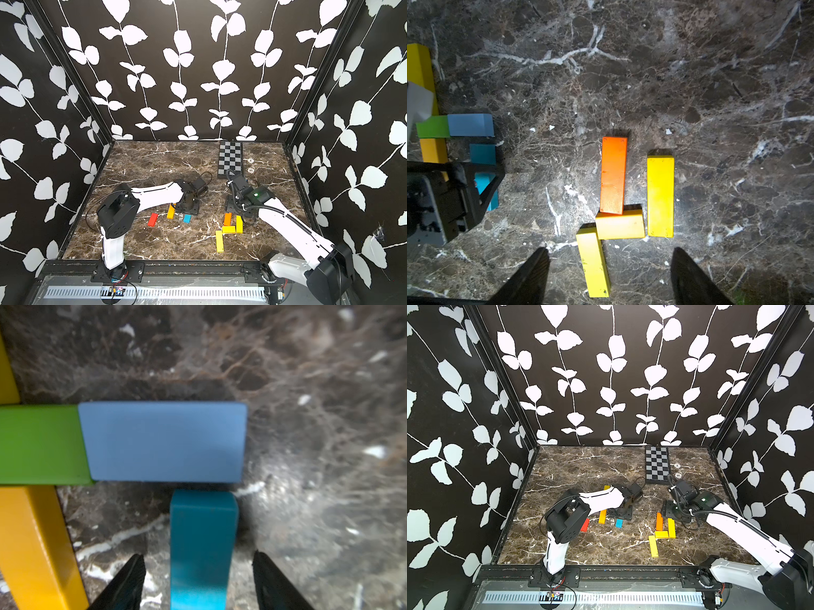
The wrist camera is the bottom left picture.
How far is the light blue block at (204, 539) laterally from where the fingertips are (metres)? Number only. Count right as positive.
0.003
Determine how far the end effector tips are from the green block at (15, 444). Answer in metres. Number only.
0.093
